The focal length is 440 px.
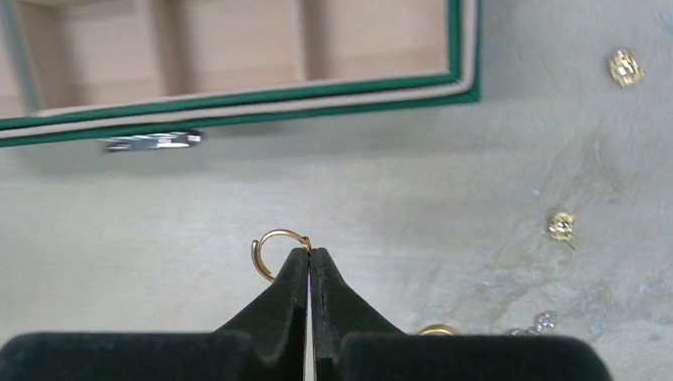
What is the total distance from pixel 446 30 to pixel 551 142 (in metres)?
0.090

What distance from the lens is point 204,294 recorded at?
0.751ft

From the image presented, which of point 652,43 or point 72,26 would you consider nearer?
point 72,26

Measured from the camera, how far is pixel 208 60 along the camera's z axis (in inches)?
6.14

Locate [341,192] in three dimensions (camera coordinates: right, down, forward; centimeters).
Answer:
(0.2, 0.1, 20.8)

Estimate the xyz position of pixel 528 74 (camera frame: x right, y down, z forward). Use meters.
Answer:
(0.080, -0.048, 0.188)

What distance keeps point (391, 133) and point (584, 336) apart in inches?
5.41

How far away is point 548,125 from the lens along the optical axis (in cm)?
19.2

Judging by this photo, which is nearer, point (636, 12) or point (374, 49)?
point (374, 49)

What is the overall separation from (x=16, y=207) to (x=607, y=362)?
318 mm

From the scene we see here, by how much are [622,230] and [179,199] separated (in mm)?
209

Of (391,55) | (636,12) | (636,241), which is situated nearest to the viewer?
(391,55)

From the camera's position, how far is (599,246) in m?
0.203

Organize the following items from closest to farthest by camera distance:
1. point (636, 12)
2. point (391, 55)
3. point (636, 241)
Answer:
point (391, 55) → point (636, 12) → point (636, 241)

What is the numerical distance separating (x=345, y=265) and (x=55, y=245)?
160mm

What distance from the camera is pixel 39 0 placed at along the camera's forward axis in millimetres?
147

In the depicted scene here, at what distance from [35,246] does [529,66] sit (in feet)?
0.869

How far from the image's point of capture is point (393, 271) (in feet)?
0.707

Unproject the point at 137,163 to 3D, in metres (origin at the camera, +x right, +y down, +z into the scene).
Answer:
(-0.100, -0.013, 0.214)

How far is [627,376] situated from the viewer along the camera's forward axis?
217 millimetres

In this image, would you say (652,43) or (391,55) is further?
(652,43)

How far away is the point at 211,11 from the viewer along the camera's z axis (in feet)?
0.499

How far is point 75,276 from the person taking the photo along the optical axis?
23.4 cm
